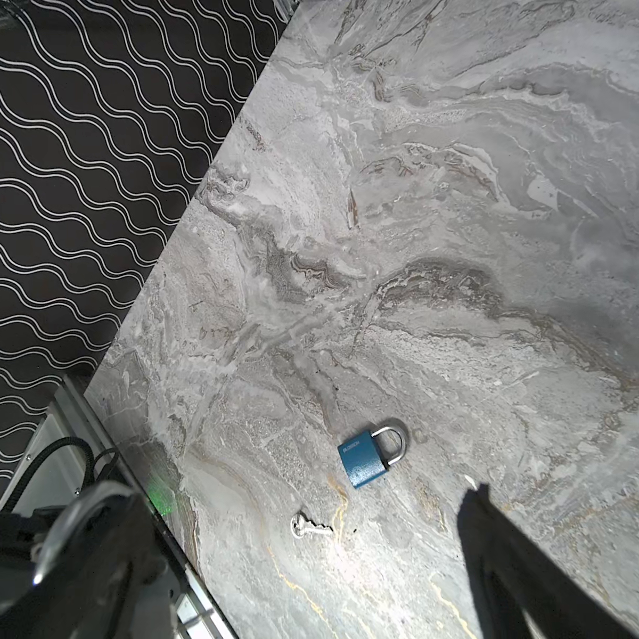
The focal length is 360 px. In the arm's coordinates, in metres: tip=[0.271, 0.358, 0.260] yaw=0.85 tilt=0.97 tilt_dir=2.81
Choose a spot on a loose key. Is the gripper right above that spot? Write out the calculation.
Loose key: pixel (308, 527)
Going straight down, the gripper lands at: (447, 482)
Offset right in the image ≈ -0.131 m
Offset up in the image ≈ -0.037 m
Image right, in the arm's axes = (cos(yaw), sin(yaw)) = (cos(0.85), sin(0.85)) = (0.660, 0.751)
Image up, in the arm's axes = (-sin(yaw), cos(yaw)) = (-0.751, 0.660)
Move = offset right · image right + offset up · image up = -0.131 · (0.660, 0.751) + (-0.037) · (-0.751, 0.660) = (-0.059, -0.123) m
Target = tip + move = (0.271, 0.358) + (-0.059, -0.123) = (0.212, 0.235) m
Length of the move = √((-0.059)² + (-0.123)²) = 0.136 m
Lined up (within 0.02 m)? 0.136 ≥ 0.02, so no
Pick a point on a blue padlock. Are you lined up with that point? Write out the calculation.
Blue padlock: pixel (369, 456)
Going straight down, the gripper lands at: (447, 482)
Offset right in the image ≈ -0.060 m
Offset up in the image ≈ 0.020 m
Image right, in the arm's axes = (cos(yaw), sin(yaw)) = (cos(0.85), sin(0.85)) = (0.660, 0.751)
Image up, in the arm's axes = (-sin(yaw), cos(yaw)) = (-0.751, 0.660)
Move = offset right · image right + offset up · image up = -0.060 · (0.660, 0.751) + 0.020 · (-0.751, 0.660) = (-0.055, -0.032) m
Target = tip + move = (0.271, 0.358) + (-0.055, -0.032) = (0.216, 0.326) m
Length of the move = √((-0.055)² + (-0.032)²) = 0.064 m
Lined up (within 0.02 m)? 0.064 ≥ 0.02, so no
